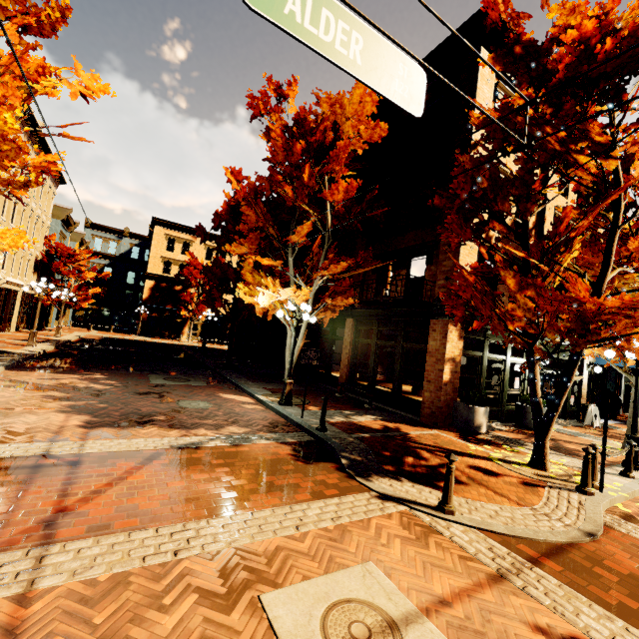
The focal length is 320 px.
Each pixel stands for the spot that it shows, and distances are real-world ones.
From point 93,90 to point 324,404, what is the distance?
11370mm

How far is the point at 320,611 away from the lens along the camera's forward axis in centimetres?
287

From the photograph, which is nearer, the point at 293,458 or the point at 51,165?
the point at 293,458

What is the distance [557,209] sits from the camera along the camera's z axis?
1395 cm

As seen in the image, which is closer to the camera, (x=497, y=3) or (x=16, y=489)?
(x=16, y=489)

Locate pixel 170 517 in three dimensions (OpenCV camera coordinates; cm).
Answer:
(-184, 245, 395)

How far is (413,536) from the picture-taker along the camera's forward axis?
4234 millimetres

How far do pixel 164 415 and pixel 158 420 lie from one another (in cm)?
47

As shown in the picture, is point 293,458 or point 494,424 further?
point 494,424

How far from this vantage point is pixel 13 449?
520 centimetres

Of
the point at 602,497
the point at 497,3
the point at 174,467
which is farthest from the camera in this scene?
the point at 497,3

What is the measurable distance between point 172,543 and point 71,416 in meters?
5.42

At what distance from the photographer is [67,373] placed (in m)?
11.8

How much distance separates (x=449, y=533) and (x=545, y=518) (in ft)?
6.60

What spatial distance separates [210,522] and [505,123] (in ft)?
33.2

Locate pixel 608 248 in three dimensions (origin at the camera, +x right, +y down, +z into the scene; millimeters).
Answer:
(6358, -1570, 7027)

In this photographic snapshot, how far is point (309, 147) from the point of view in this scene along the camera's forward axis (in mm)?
10359

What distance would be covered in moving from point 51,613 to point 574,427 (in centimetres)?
1742

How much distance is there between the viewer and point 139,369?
14.7 meters

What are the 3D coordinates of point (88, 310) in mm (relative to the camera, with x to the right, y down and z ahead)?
(-33775, -1386, 46688)

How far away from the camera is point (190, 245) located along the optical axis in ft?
141

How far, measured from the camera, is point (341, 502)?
4871 millimetres

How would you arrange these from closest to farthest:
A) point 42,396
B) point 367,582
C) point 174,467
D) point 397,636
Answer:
point 397,636, point 367,582, point 174,467, point 42,396
